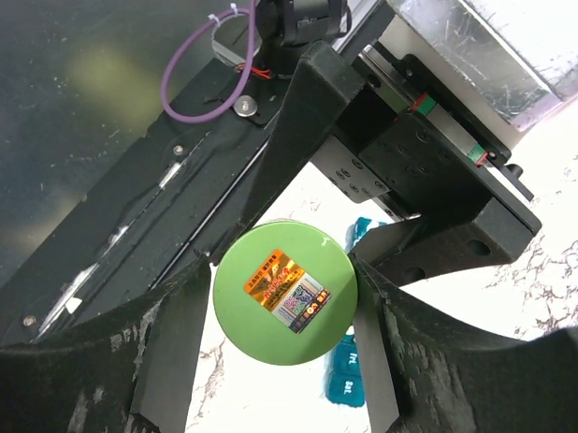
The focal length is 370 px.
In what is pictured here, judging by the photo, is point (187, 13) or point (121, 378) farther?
point (187, 13)

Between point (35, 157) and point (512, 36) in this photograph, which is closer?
point (512, 36)

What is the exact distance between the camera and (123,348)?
71 mm

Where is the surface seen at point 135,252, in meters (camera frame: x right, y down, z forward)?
(-0.171, 0.040, 0.408)

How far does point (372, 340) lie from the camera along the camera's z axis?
0.327ft

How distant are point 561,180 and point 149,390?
59.3 cm

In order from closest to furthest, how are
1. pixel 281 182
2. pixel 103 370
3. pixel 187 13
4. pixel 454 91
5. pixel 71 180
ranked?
1. pixel 103 370
2. pixel 454 91
3. pixel 281 182
4. pixel 71 180
5. pixel 187 13

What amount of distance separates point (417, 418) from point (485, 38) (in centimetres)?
7.4

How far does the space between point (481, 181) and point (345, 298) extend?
0.194ft

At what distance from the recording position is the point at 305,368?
39.3 centimetres

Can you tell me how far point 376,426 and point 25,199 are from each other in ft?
1.476

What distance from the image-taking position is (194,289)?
0.122 meters

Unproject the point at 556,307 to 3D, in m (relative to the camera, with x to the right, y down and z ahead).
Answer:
(0.334, 0.113, 0.447)

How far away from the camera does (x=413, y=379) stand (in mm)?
68

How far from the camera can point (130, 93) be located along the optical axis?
1.506 ft

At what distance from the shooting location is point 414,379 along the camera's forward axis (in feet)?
0.222

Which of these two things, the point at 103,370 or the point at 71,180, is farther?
the point at 71,180

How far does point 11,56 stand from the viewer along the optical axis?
455 mm

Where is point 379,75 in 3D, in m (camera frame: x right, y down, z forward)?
(0.031, -0.048, 0.126)

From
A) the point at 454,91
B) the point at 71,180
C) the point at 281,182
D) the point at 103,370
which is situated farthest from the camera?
the point at 71,180

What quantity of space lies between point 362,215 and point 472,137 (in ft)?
1.086

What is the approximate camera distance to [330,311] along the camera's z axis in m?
0.125

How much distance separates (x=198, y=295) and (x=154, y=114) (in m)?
0.386
